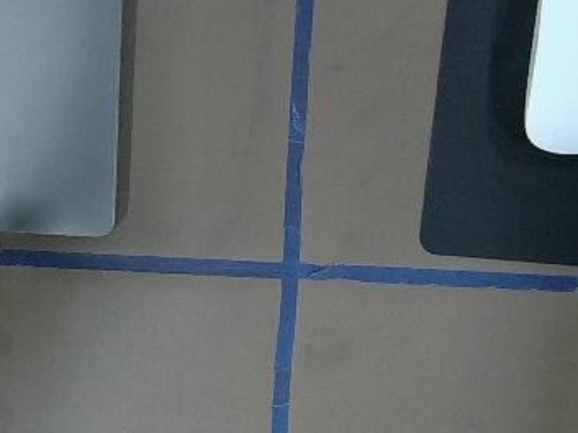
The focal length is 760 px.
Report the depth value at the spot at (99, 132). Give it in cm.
44cm.
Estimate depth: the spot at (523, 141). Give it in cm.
47cm.
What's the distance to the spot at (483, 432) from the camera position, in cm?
48cm.
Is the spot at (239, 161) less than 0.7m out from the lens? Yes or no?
Yes.
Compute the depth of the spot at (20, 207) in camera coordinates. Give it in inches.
17in.
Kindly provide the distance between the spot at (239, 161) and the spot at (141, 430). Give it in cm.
18cm.
